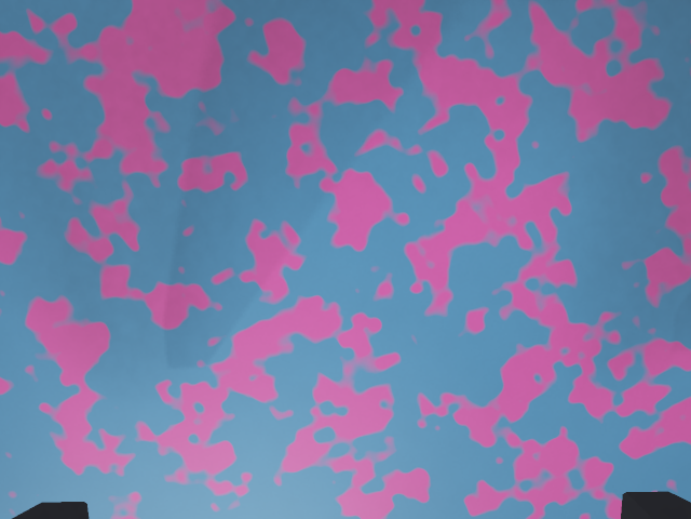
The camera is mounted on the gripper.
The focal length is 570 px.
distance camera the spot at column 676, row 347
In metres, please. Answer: About 0.12 m.
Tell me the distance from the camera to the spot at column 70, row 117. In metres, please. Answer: About 0.11 m.
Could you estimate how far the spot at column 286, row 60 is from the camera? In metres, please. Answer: About 0.11 m.
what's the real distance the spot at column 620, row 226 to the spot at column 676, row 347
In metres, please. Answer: About 0.03 m.
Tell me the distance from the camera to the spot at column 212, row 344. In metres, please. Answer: About 0.12 m.
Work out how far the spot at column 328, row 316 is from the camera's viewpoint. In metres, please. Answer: About 0.12 m.
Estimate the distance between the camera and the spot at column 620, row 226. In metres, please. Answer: About 0.11 m.
